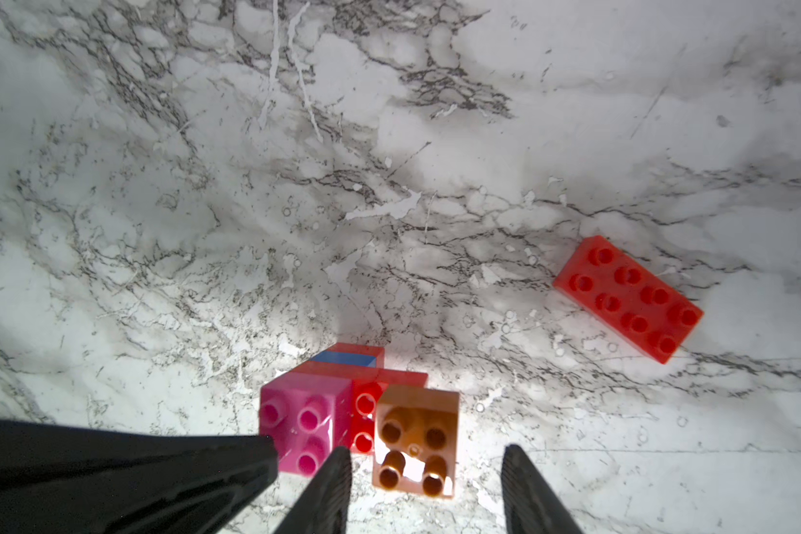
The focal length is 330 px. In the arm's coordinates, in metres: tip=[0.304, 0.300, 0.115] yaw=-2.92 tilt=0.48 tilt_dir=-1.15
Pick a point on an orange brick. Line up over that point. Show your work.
Orange brick: at (416, 443)
Where the gripper would land: (437, 427)
Error right in the image ≈ -0.007 m
Error up in the image ≈ -0.006 m
Image right, in the arm's axes = (cos(yaw), sin(yaw)) = (cos(-2.92), sin(-2.92)) = (-0.976, -0.220)
Image up, in the arm's axes = (-sin(yaw), cos(yaw)) = (0.220, -0.976)
Move = error right × image right + error up × image up = -0.007 × (-0.976, -0.220) + (-0.006) × (0.220, -0.976) = (0.006, 0.007) m
Target = tip + move = (0.304, 0.300) + (0.006, 0.007) = (0.310, 0.307) m
Distance to move = √(0.006² + 0.007²) = 0.009 m
Already lined up (within 0.02 m)? 0.009 < 0.02, so yes
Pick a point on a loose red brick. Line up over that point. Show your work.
Loose red brick: at (629, 297)
Where the gripper would land: (437, 427)
Error right in the image ≈ 0.094 m
Error up in the image ≈ 0.044 m
Image right, in the arm's axes = (cos(yaw), sin(yaw)) = (cos(-2.92), sin(-2.92)) = (-0.976, -0.220)
Image up, in the arm's axes = (-sin(yaw), cos(yaw)) = (0.220, -0.976)
Move = error right × image right + error up × image up = 0.094 × (-0.976, -0.220) + 0.044 × (0.220, -0.976) = (-0.082, -0.064) m
Target = tip + move = (0.304, 0.300) + (-0.082, -0.064) = (0.222, 0.236) m
Distance to move = √((-0.082)² + (-0.064)²) = 0.104 m
Already lined up (within 0.02 m)? 0.104 ≥ 0.02, so no
